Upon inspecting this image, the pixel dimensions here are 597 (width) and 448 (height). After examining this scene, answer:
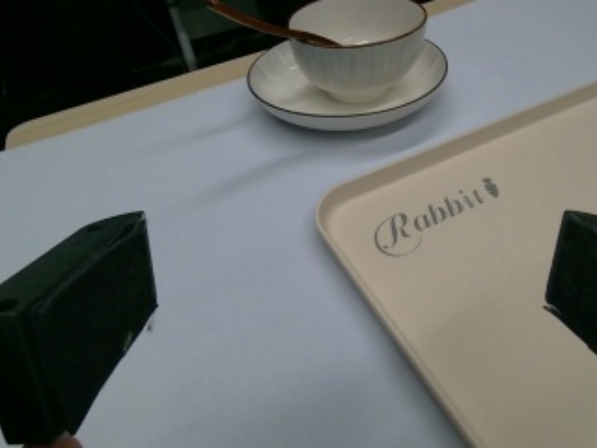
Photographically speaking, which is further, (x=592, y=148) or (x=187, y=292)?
(x=592, y=148)

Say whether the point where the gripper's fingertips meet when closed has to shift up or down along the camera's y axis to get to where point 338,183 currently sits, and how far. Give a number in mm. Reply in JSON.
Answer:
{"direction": "up", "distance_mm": 35}

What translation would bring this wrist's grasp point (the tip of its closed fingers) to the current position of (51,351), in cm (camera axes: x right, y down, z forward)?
(-5.4, 1.2, -5.0)

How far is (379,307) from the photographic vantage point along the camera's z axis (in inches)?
8.25

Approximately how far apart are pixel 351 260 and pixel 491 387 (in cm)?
10.1

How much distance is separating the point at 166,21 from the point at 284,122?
1.724 meters

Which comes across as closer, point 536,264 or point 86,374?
point 86,374

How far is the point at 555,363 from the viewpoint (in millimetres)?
187

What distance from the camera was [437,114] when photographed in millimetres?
349

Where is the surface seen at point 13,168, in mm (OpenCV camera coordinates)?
(-251, -49, 372)

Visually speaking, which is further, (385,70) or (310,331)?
(385,70)

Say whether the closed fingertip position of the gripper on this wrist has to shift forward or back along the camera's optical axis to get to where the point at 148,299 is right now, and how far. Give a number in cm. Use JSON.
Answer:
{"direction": "back", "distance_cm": 2.2}

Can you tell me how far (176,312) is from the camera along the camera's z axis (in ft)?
0.783

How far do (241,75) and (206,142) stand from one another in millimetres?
172

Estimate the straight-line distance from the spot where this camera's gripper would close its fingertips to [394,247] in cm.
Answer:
14.3

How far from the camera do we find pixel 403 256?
24.3cm

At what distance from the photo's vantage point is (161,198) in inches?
12.33

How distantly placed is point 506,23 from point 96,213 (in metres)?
0.483

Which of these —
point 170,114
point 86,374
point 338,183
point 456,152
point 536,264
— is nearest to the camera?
point 86,374

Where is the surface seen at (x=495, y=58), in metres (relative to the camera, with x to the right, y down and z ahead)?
(0.204, -0.172, 0.406)

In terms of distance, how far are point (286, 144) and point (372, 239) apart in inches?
5.17

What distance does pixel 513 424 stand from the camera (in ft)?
0.562

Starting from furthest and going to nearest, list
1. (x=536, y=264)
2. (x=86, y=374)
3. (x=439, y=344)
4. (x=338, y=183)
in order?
(x=338, y=183), (x=536, y=264), (x=439, y=344), (x=86, y=374)

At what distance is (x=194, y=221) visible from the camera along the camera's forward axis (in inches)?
11.50

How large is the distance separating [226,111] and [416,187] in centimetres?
20.9

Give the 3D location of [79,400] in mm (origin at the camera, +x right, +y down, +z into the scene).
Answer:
(-36, 29, 69)

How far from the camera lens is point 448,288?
8.77 inches
